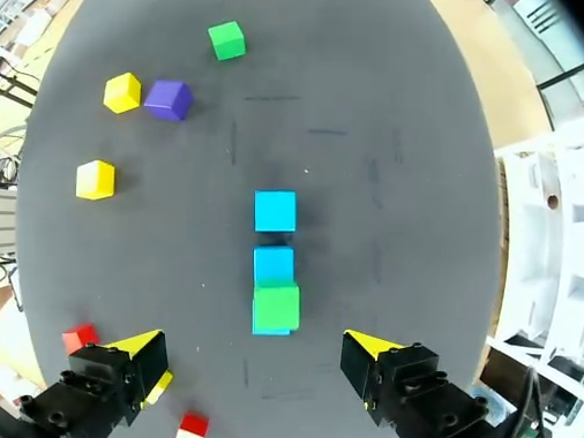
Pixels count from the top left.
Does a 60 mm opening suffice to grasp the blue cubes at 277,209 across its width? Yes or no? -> Yes.
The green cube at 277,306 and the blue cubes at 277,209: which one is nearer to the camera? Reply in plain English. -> Of the two, the green cube at 277,306 and the blue cubes at 277,209, the one nearest the camera is the green cube.
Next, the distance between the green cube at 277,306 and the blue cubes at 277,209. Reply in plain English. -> A straight line from the green cube at 277,306 to the blue cubes at 277,209 would be 7.2 cm long.
